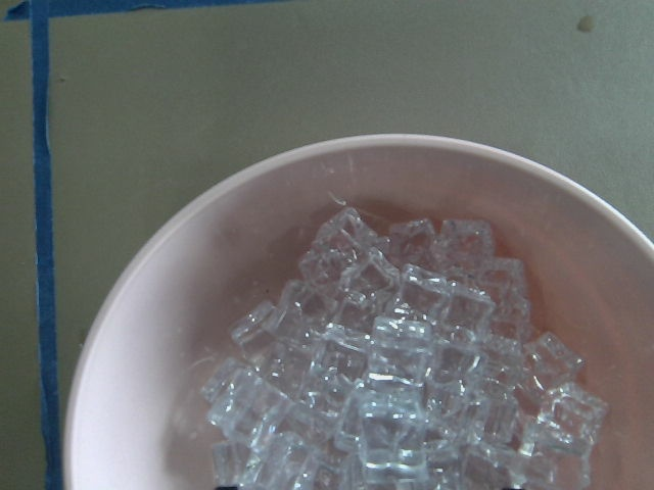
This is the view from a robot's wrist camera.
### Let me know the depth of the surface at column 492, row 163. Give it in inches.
5.5 in

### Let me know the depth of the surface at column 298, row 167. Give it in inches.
5.7 in

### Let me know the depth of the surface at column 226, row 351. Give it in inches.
8.2 in

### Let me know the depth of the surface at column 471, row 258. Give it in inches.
7.5 in

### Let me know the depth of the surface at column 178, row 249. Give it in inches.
6.0 in

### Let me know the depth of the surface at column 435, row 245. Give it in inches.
7.6 in

